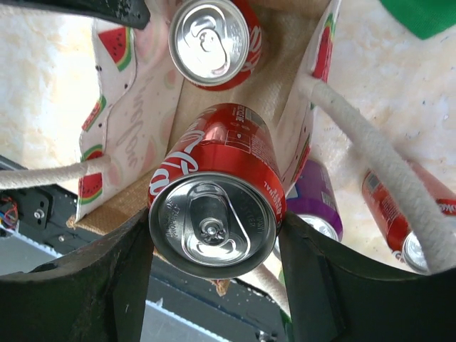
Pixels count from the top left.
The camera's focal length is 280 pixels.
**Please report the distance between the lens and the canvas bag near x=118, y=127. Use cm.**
22.4 cm or so.

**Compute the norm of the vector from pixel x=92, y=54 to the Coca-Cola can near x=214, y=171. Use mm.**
~291 mm

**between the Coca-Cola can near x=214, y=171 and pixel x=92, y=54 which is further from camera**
Pixel x=92, y=54 lies farther out.

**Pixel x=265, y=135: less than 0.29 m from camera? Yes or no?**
Yes.

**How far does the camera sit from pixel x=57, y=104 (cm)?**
Approximately 35.2 cm.

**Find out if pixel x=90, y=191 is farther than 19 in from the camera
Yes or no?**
No.

